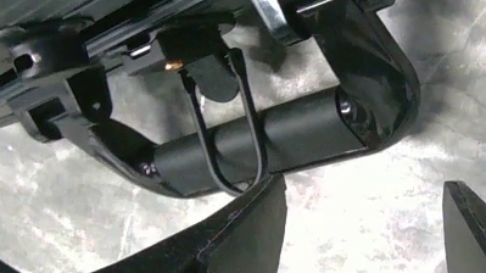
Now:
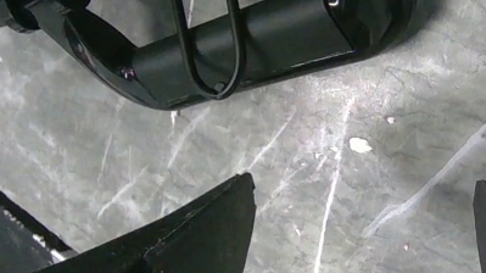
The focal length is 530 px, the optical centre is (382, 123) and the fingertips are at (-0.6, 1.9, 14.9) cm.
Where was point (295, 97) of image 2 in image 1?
[310, 181]
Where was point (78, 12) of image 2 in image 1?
[102, 124]
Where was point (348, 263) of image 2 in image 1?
out of view
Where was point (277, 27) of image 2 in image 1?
[294, 131]
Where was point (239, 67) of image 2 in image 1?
[262, 169]
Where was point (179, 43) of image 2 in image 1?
[200, 144]
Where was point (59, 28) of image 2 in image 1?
[83, 138]
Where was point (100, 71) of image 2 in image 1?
[121, 167]
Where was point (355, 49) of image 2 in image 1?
[366, 146]
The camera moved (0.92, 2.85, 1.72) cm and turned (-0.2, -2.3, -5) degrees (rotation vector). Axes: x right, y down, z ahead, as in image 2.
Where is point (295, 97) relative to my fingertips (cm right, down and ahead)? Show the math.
Match in image 1: (310, 181)
Lens distortion: small
Without the rotation = (310, 181) rotated by (0.2, 2.3, 5) degrees = (327, 173)
Disparity in y = 173 - 97 = 76 px
Pixels from centre = 173 - 123 = 50 px
Depth = (focal length * move down - pixels from centre * move ahead) / disparity = (530 * 2.85 - 50 * 1.72) / 76 = (1510.5 - 86) / 76 = 1424.5 / 76 = 18.7 cm
Right of the camera = (x - centre x) * depth / focal length = (295 - 382) * 18.7 / 530 = -3.1 cm
Down from the camera = (y - centre y) * depth / focal length = (97 - 123) * 18.7 / 530 = -0.9 cm
From the fingertips = (right, down, depth) - fingertips = (-3.1, -0.9, 18.7) - (-0.6, 1.9, 14.9) = (-2.5, -2.8, 3.8) cm
Between the fingers? no
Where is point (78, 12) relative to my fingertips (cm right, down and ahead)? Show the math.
Match in image 1: (102, 124)
Lens distortion: small
Without the rotation = (102, 124) rotated by (0.2, 2.3, 5) degrees = (130, 99)
Disparity in y = 99 - 12 = 87 px
Pixels from centre = 99 - 123 = -24 px
Depth = (focal length * move down - pixels from centre * move ahead) / disparity = (530 * 2.85 - (-24) * 1.72) / 87 = (1510.5 - (-41.28)) / 87 = 1551.78 / 87 = 17.8 cm
Right of the camera = (x - centre x) * depth / focal length = (78 - 382) * 17.8 / 530 = -10.2 cm
Down from the camera = (y - centre y) * depth / focal length = (12 - 123) * 17.8 / 530 = -3.7 cm
From the fingertips = (right, down, depth) - fingertips = (-10.2, -3.7, 17.8) - (-0.6, 1.9, 14.9) = (-9.6, -5.6, 2.9) cm
Between the fingers? no
